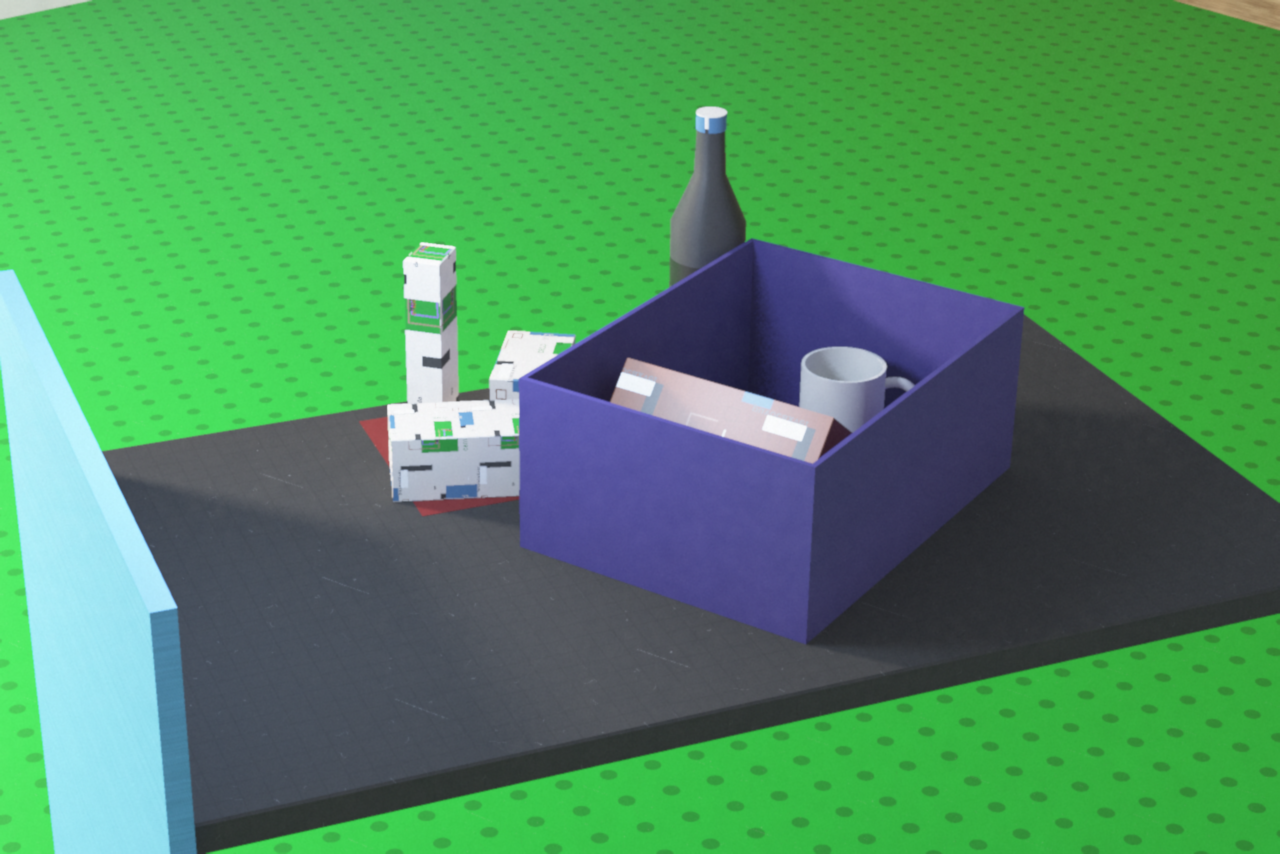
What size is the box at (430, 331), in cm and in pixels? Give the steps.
True span ≈ 15.4 cm
Edges: (429, 244), (432, 402)
Span in the image = sqrt((432 - 429)^2 + (402 - 244)^2) = 158 px
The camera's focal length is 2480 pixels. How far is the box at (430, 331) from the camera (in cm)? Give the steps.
Depth = focal length * true span / span in the image = 2480 * 15.4 / 158 = 241.7 cm
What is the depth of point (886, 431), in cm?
214.7
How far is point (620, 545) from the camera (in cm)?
219.5
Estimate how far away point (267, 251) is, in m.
4.582
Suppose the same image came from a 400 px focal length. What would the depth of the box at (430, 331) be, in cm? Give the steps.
Depth = focal length * true span / span in the image = 400 * 15.4 / 158 = 39.0 cm
